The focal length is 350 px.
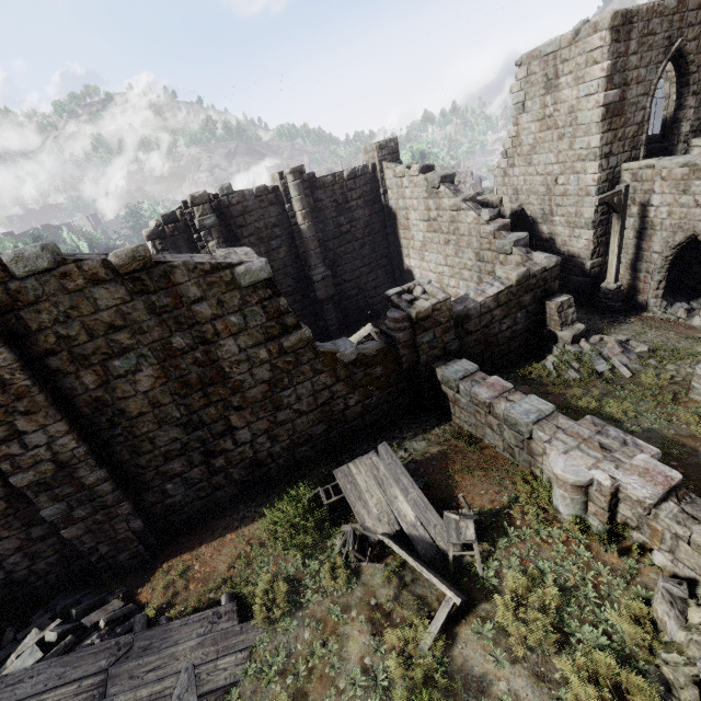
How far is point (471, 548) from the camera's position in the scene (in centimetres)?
679

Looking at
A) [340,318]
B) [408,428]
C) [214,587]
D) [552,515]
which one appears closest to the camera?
[552,515]

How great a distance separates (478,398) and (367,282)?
39.7 ft

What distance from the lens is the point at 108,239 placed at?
4203cm

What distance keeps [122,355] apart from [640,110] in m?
18.1

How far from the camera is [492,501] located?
760cm

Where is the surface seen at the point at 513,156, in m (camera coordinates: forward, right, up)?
(16.50, 7.66, 9.15)

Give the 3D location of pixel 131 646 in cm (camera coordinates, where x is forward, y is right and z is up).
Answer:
(585, -365, -494)

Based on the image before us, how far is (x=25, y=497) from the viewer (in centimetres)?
733

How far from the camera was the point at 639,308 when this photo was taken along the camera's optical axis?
14195mm

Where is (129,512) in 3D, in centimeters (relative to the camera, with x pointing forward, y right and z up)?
(796, -502, -367)

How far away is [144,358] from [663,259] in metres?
17.1

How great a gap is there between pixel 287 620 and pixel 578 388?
949 centimetres

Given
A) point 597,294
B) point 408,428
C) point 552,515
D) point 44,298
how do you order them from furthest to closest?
1. point 597,294
2. point 408,428
3. point 552,515
4. point 44,298

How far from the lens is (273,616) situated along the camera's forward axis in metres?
6.48

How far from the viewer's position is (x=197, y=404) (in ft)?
26.9

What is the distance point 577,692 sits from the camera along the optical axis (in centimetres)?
463

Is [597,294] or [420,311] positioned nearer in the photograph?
[420,311]

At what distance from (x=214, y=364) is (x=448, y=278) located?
1148 centimetres

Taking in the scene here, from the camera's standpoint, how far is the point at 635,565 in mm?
5770

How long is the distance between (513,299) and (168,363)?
10097 millimetres

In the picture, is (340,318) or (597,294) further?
(340,318)
